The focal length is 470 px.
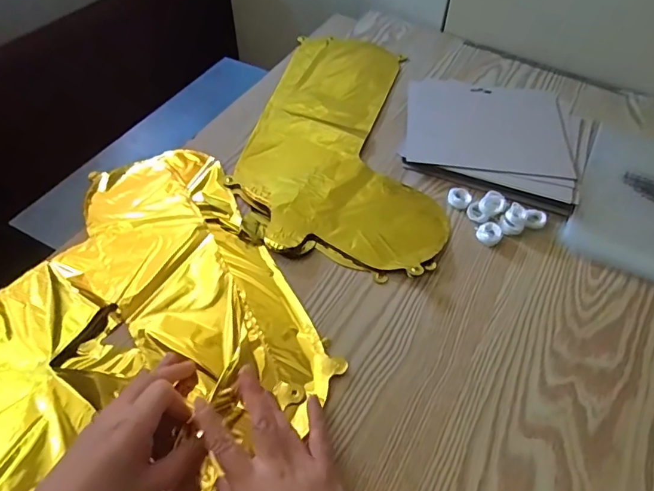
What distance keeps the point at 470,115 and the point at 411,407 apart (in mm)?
400

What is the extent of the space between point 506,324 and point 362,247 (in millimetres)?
154

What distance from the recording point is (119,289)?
1.460ft

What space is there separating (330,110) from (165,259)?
309 mm

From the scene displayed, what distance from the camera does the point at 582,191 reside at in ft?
1.769

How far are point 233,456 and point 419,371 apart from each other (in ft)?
0.559

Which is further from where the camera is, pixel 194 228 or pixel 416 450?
pixel 194 228

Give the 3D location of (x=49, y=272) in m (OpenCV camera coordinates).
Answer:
(-0.260, 0.025, 0.443)

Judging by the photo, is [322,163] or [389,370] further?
[322,163]

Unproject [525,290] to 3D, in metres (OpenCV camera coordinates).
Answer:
(0.194, 0.044, 0.462)

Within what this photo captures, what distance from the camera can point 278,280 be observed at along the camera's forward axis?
0.461 metres

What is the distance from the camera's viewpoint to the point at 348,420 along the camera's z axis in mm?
376

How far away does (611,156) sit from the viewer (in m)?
0.570

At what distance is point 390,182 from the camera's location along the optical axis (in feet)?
1.808

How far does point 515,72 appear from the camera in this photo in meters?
0.713

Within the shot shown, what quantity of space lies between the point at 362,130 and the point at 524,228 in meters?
0.240

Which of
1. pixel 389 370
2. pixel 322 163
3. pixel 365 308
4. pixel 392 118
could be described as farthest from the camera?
pixel 392 118

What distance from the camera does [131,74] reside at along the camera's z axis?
1.168 metres

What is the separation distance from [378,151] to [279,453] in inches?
14.94

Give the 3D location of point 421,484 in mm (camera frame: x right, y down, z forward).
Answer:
(70, 176, 349)

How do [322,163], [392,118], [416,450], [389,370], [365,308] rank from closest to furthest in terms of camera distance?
[416,450], [389,370], [365,308], [322,163], [392,118]

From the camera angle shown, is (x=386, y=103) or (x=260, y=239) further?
(x=386, y=103)

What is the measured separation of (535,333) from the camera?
0.432 m
